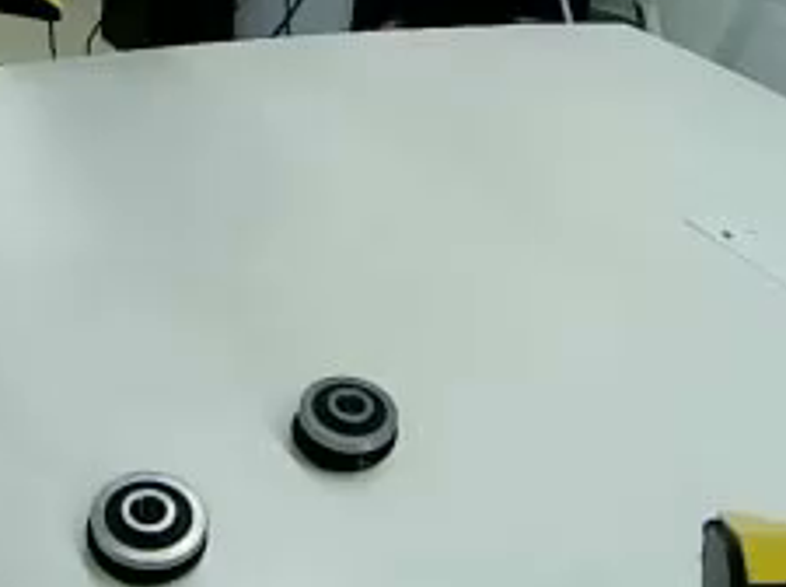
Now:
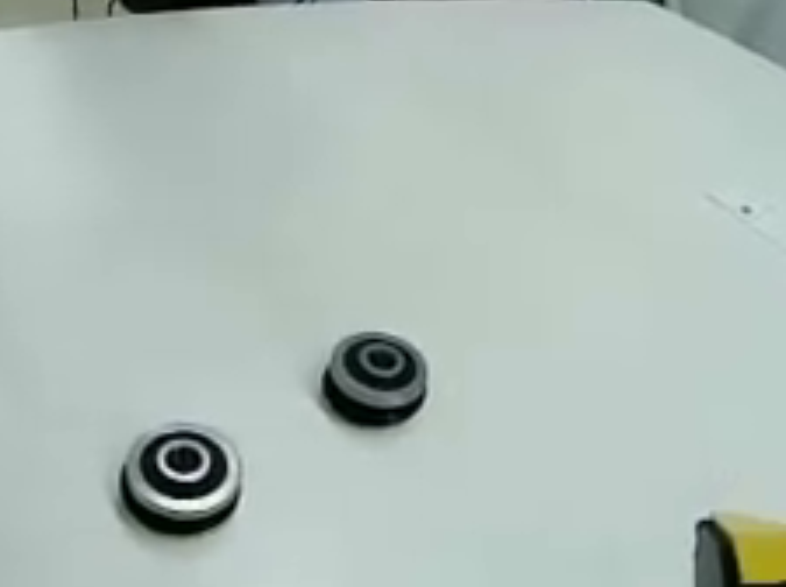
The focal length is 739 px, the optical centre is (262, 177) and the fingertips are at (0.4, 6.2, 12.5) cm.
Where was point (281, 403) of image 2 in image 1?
[249, 450]
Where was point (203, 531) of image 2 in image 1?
[170, 580]
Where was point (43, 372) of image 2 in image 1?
[12, 419]
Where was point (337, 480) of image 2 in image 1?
[308, 525]
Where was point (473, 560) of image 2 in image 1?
out of view
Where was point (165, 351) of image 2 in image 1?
[136, 394]
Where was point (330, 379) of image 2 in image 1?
[298, 425]
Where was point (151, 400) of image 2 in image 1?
[118, 448]
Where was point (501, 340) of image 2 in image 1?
[477, 375]
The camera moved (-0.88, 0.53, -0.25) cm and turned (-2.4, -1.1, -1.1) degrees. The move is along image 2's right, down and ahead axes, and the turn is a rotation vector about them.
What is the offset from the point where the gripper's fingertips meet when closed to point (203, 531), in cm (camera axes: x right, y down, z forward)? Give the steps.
Same point in image 1: (170, 580)
Lens distortion: too large to triangulate
Depth by eye ≈ 24.0 cm
Right of the camera ≈ -2.1 cm
Down from the camera ≈ 12.6 cm
From the fingertips = (right, down, depth) - fingertips = (-2.1, 12.6, 24.0) - (0.4, 6.2, 12.5) = (-2.5, 6.4, 11.5) cm
Would the fingertips close on that exact spot? no
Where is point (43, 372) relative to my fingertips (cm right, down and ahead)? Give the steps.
Same point in image 1: (12, 419)
Lens distortion: too large to triangulate
Depth by eye ≈ 30.0 cm
Right of the camera ≈ -9.4 cm
Down from the camera ≈ 8.4 cm
From the fingertips = (right, down, depth) - fingertips = (-9.4, 8.4, 30.0) - (0.4, 6.2, 12.5) = (-9.8, 2.2, 17.5) cm
Would the fingertips close on that exact spot? no
